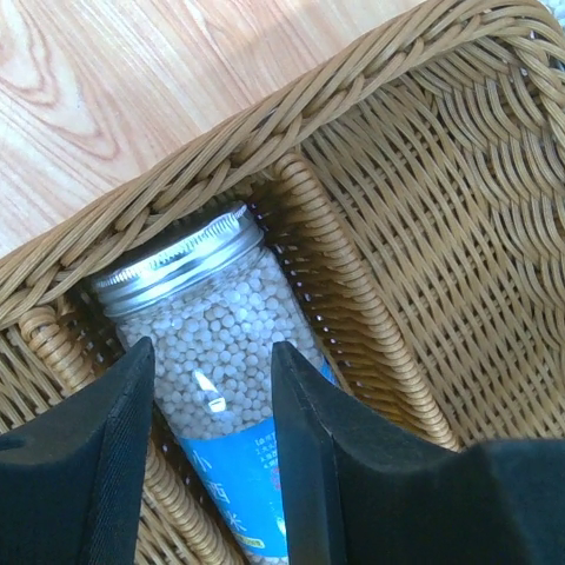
**Looking at this photo, is the wicker basket near (x=426, y=171) or the jar near (x=197, y=294) farther from where the picture was taken? Reply in plain English.**
Seen from the camera, of the wicker basket near (x=426, y=171) and the jar near (x=197, y=294) the further one is the wicker basket.

**how wide would u say the lid near (x=186, y=256) is
Reply in plain English.**
The width of the lid near (x=186, y=256) is 1.5 centimetres.

**Along the viewing direction, how far away is the lid near (x=186, y=256)? Reply in plain English.**
Looking through the camera, the lid near (x=186, y=256) is about 14.4 centimetres away.

**How long would the lid near (x=186, y=256) be if I held it up to a ruler? Reply in plain English.**
The estimated length of the lid near (x=186, y=256) is 5.2 centimetres.

